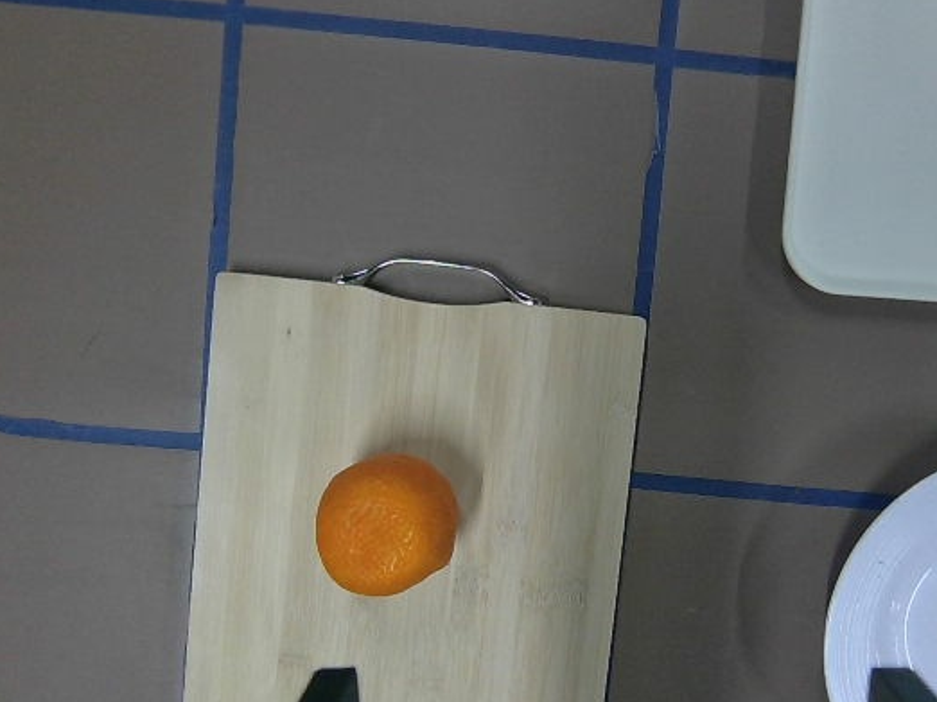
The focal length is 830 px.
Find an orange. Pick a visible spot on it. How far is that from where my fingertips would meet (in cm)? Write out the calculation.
Where the fingertips would meet: pixel (606, 693), depth ≈ 16.0 cm
Orange: pixel (386, 508), depth ≈ 40.7 cm
Ahead = object depth - fingertip depth = 40.7 - 16.0 = 24.7 cm
Right of the fingertips ≈ -8.8 cm
Down from the fingertips ≈ -0.2 cm
Distance = sqrt(ahead^2 + right^2 + down^2) = sqrt(24.7^2 + (-8.8)^2 + (-0.2)^2) = 26.2 cm
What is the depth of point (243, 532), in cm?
47.8
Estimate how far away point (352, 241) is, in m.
0.47
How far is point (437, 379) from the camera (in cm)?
47.3
